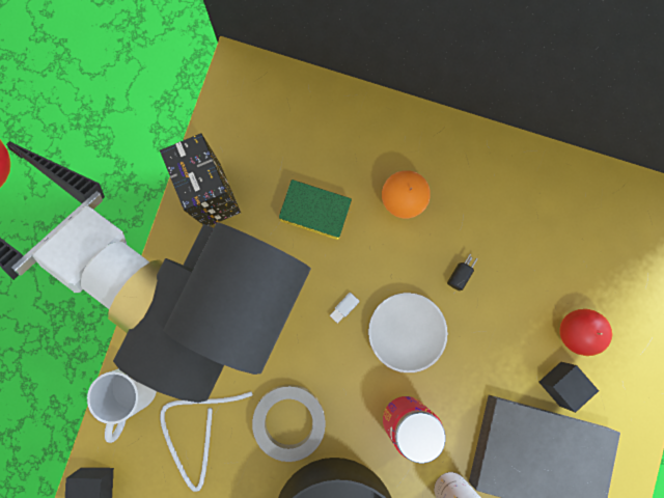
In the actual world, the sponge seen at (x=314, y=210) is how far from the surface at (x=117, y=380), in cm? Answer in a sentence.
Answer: Between the sponge seen at (x=314, y=210) and the surface at (x=117, y=380), the distance is 42.0 cm.
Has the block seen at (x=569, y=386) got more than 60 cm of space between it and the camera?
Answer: Yes.
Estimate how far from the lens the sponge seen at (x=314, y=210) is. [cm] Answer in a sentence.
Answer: The z-distance from the camera to the sponge seen at (x=314, y=210) is 83.0 cm.
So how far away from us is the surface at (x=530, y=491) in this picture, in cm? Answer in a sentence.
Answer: The distance between the lens and the surface at (x=530, y=491) is 79.4 cm.
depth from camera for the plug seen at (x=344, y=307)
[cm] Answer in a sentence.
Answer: The plug seen at (x=344, y=307) sits 83.5 cm from the camera.
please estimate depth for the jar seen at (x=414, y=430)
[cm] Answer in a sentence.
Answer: From where the picture was taken, the jar seen at (x=414, y=430) is about 72.2 cm away.
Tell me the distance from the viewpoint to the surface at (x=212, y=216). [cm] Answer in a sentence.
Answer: The camera is separated from the surface at (x=212, y=216) by 79.3 cm.
